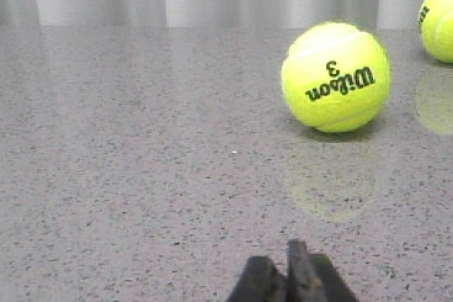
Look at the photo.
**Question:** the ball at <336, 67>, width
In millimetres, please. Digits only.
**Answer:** 64

